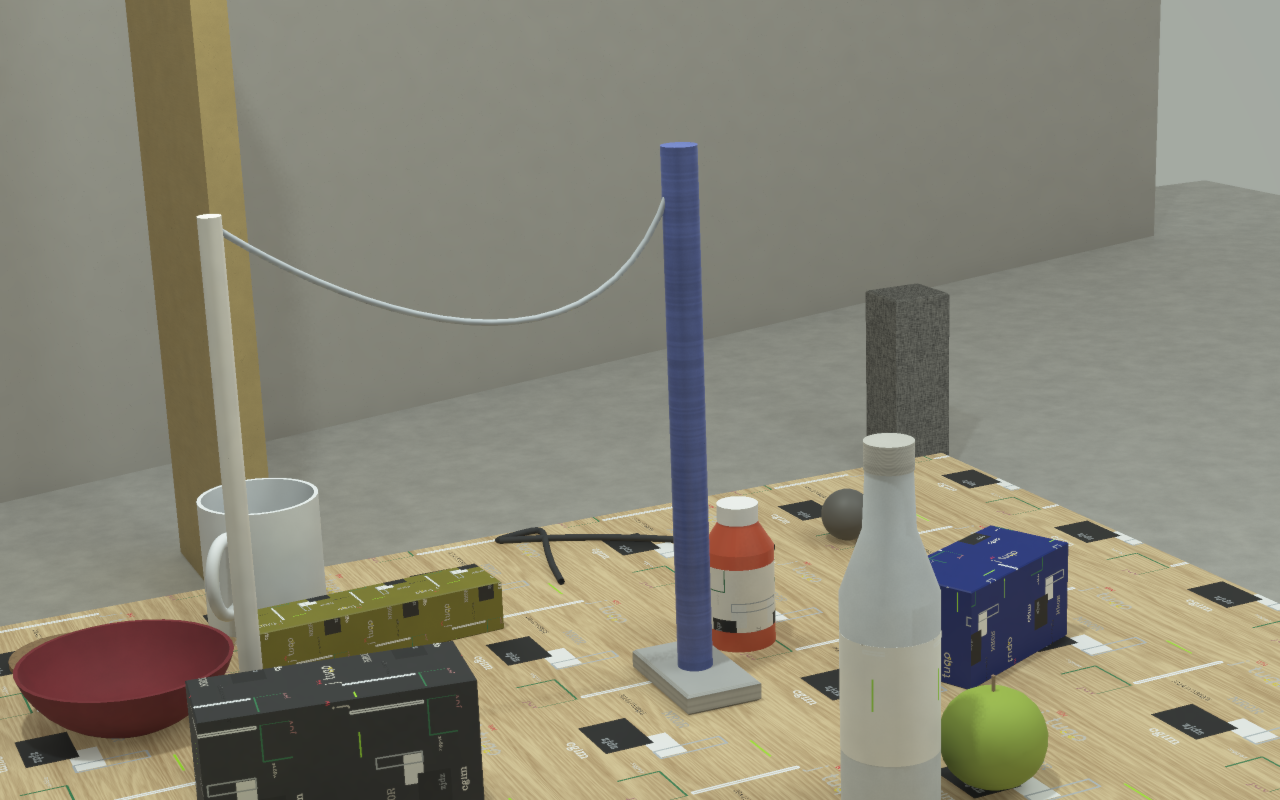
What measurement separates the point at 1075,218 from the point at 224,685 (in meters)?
5.274

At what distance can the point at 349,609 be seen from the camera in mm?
1508

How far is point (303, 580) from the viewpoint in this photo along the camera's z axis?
1.569m

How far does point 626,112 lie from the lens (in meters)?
5.088

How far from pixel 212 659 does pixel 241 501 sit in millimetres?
218

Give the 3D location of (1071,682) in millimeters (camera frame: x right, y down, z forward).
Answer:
(296, 194, 1430)

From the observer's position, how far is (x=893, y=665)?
3.952 ft

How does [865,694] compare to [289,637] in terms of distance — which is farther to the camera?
[289,637]

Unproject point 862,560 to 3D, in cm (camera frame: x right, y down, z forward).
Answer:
(12.9, 9.3, 120.6)

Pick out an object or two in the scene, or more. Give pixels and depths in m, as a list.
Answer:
- ball (843,514): 1.704 m

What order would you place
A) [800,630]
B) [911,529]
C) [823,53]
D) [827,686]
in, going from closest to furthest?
[911,529]
[827,686]
[800,630]
[823,53]

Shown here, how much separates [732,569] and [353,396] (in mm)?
3342

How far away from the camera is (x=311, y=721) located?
1204mm

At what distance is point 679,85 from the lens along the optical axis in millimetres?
5176

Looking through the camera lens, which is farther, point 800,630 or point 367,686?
point 800,630

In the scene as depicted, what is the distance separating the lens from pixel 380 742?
1.221 meters

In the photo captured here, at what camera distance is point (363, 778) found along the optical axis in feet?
4.012

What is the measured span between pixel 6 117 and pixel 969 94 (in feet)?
9.146
